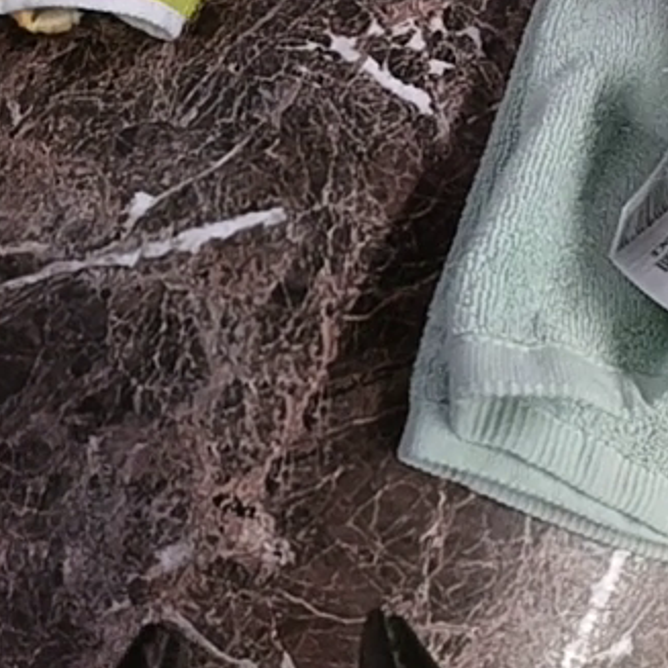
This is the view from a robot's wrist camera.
Which half of the photo would you search to find the towel seen at (632, 423), right or left?
right

In the camera image, does the white tag seen at (646, 246) fail to be on the gripper's left?
yes

To put the towel seen at (632, 423) at the image centre by turning the camera, should the camera turn left or right?
right

